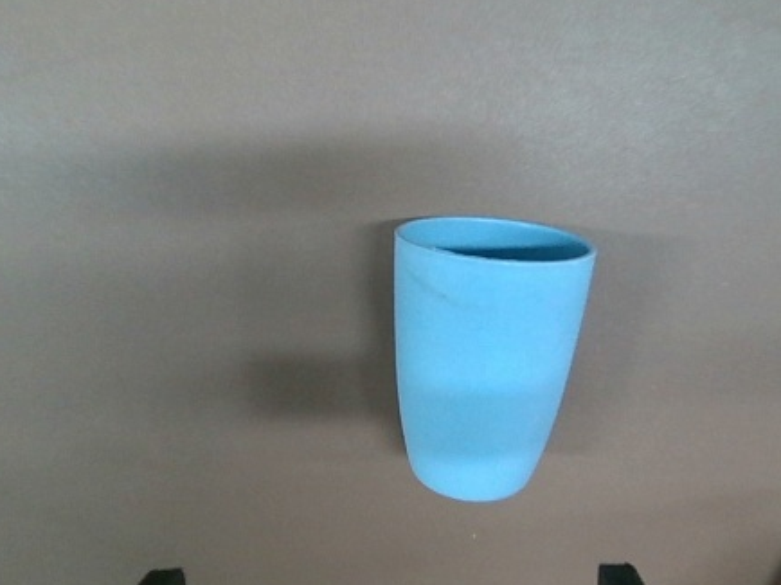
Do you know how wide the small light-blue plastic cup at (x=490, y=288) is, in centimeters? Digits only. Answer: 6.7
